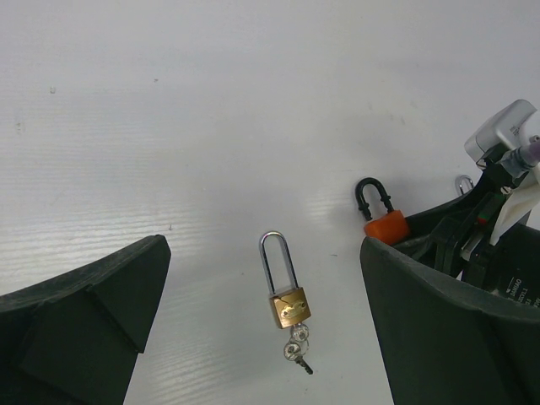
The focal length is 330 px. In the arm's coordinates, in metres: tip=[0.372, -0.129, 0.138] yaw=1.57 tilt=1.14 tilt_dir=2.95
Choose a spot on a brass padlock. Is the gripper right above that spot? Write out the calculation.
Brass padlock: pixel (289, 305)
Spot straight below the gripper: (207, 256)
Offset right in the image ≈ 0.070 m
Offset up in the image ≈ -0.039 m
Image right, in the arm's axes = (cos(yaw), sin(yaw)) = (cos(1.57), sin(1.57)) = (0.001, 1.000)
Image up, in the arm's axes = (-sin(yaw), cos(yaw)) = (-1.000, 0.001)
Move = offset right × image right + offset up × image up = 0.070 × (0.001, 1.000) + (-0.039) × (-1.000, 0.001) = (0.039, 0.070) m
New position = tip + move = (0.372, -0.129) + (0.039, 0.070) = (0.411, -0.059) m
Distance to move = √(0.039² + 0.070²) = 0.080 m
Lined up (within 0.02 m)? 0.080 ≥ 0.02, so no
